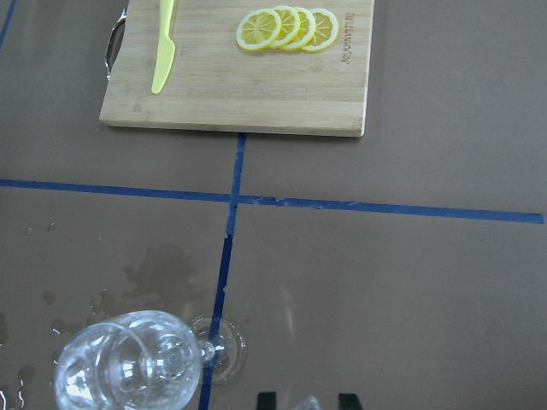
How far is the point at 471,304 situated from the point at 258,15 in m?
0.409

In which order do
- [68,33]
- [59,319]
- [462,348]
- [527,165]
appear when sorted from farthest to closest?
[68,33] > [59,319] > [527,165] > [462,348]

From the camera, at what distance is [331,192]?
44.0 centimetres

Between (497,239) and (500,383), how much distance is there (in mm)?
136

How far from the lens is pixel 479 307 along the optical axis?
15.10 inches

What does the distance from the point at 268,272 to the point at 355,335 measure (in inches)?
4.30

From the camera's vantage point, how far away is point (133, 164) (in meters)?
0.496

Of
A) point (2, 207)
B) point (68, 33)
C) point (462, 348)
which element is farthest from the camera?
point (68, 33)

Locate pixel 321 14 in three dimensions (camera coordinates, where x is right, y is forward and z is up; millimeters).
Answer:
(57, 479, 229)

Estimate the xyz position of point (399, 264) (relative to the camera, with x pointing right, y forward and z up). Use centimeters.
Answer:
(12.9, 40.7, -6.3)

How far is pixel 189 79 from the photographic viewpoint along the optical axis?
494 millimetres

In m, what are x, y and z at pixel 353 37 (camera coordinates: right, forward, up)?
(0.093, 0.468, 0.197)

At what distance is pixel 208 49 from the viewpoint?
1.642 ft

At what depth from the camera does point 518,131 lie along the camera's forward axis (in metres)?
0.420

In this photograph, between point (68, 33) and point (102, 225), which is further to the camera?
point (68, 33)

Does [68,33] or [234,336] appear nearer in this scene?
[234,336]

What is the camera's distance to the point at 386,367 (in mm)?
384

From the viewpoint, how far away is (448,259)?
1.313 feet

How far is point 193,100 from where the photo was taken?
19.10 inches

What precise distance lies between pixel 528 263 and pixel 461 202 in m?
0.085

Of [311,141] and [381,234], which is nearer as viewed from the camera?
[381,234]

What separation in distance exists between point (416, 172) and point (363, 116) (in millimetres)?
85

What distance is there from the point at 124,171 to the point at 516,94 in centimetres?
46.5
